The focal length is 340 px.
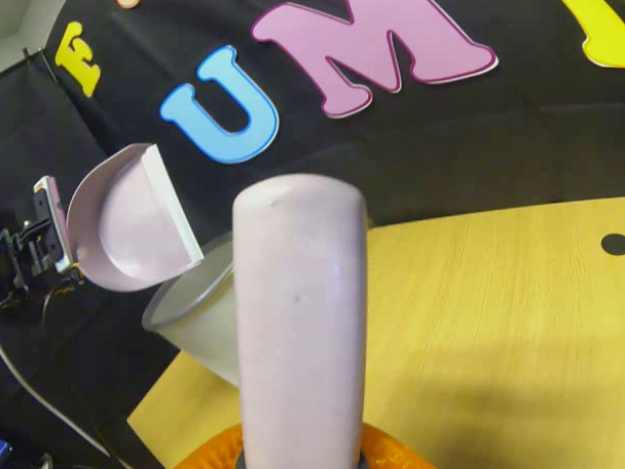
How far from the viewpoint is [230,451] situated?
0.088 m

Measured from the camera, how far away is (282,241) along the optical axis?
0.269 feet

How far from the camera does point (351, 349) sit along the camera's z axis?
82 mm

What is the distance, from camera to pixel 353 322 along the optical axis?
0.274ft

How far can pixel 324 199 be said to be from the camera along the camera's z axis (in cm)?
8.5

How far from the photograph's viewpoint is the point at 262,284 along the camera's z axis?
0.082 meters

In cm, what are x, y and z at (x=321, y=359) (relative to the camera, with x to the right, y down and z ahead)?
(0.2, 3.6, 7.8)

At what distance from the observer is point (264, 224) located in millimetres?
83

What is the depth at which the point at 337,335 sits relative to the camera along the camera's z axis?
0.264 feet

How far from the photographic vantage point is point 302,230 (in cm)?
8.2

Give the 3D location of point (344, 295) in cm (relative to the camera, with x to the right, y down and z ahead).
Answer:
(0.8, 1.8, 8.3)

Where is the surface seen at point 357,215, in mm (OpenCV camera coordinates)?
(12, -6, 90)
